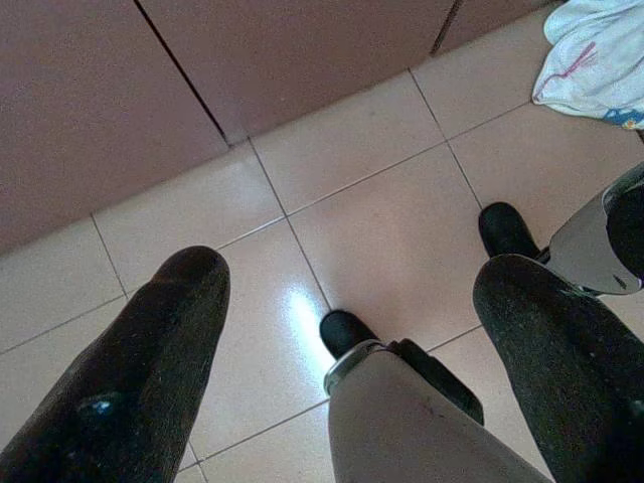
- the spot at <580, 464> depth value: 67 mm
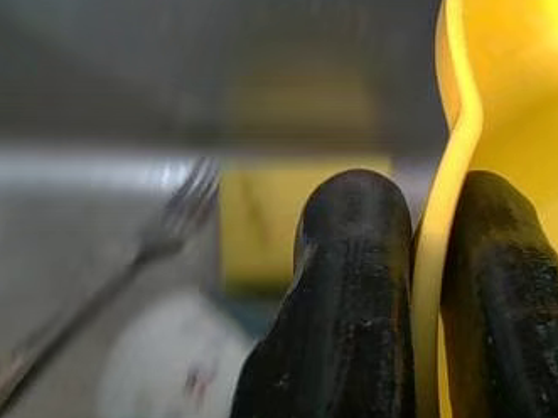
- the spot at <327, 287> depth value: 70 mm
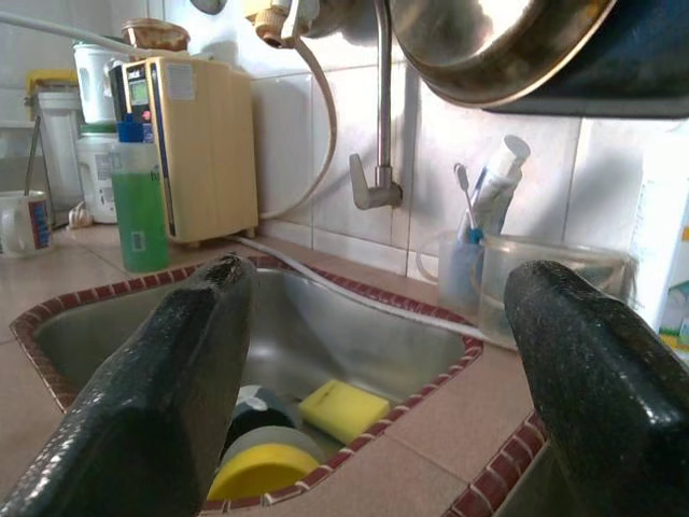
- the spot at <242, 88> depth value: 696 mm
